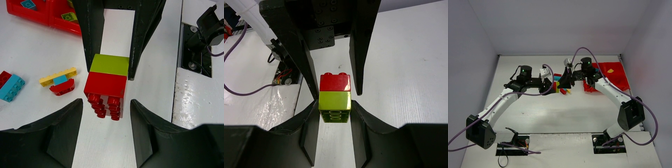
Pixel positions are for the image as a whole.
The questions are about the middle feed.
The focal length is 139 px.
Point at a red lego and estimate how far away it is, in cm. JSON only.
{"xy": [334, 82], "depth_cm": 14.2}
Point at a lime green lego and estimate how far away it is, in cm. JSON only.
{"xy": [334, 100], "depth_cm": 13.4}
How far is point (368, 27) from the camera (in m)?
0.134
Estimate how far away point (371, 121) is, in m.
0.084
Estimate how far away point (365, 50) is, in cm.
15.1
